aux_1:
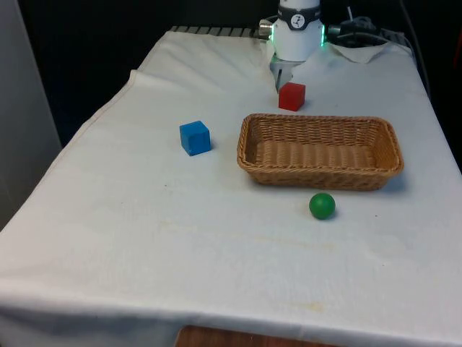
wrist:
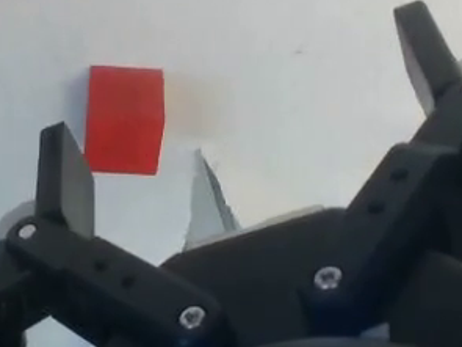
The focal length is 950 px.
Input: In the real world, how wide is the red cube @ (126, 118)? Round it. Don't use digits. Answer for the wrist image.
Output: five centimetres
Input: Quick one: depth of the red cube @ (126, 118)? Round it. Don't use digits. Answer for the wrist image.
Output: fifty-nine centimetres
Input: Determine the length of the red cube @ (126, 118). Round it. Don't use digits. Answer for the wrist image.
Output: seven centimetres
